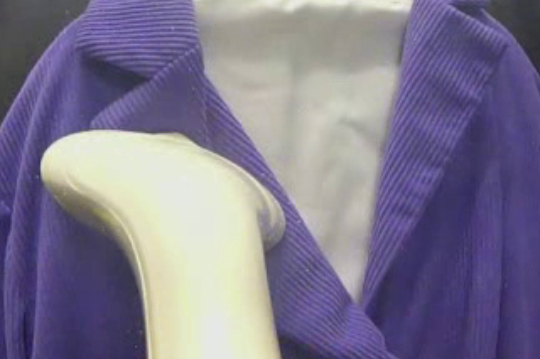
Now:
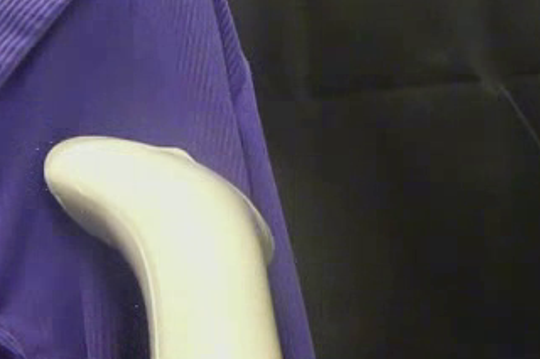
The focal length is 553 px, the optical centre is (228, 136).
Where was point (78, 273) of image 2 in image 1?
[469, 345]
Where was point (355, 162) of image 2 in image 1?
out of view
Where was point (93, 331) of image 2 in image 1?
out of view
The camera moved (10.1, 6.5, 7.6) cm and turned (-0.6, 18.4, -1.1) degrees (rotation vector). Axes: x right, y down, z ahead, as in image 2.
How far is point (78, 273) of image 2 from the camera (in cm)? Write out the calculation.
Match in image 1: (469, 345)
Lens distortion: too large to triangulate
Depth by eye ≈ 21.6 cm
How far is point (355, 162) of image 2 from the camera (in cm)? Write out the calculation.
Match in image 1: out of view, so can't triangulate
Depth by eye ≈ 72.5 cm
